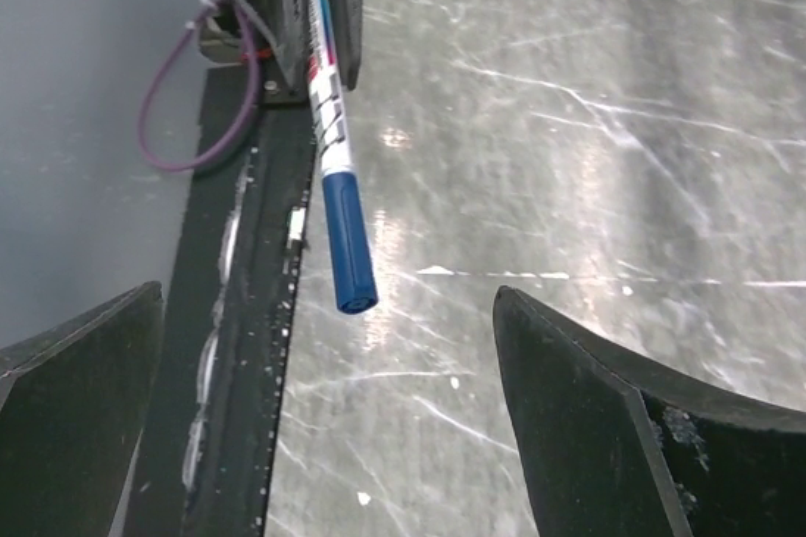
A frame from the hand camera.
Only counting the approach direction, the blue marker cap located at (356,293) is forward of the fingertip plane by 9 mm.
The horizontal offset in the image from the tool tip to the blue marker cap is 8 mm to the right.
